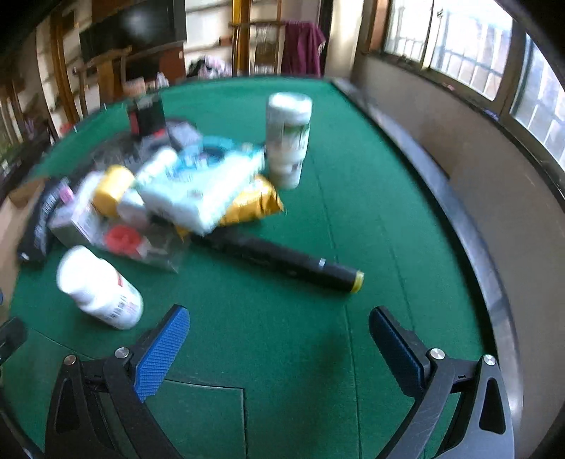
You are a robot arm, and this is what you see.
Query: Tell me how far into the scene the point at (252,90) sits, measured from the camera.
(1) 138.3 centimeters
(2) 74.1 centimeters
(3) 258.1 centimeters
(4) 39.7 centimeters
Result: 4
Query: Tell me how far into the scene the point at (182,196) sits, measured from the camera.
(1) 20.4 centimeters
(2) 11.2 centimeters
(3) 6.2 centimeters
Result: 2
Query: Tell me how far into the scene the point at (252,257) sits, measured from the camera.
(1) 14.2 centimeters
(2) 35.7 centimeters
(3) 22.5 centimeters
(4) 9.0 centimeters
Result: 1
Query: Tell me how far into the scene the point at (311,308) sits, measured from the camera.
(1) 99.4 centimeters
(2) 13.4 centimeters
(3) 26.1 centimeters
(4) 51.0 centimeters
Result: 2
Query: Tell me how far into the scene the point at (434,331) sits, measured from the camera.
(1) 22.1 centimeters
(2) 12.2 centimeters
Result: 2
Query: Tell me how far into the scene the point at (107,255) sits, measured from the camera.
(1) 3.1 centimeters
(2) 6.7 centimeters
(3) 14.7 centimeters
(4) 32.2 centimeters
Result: 3
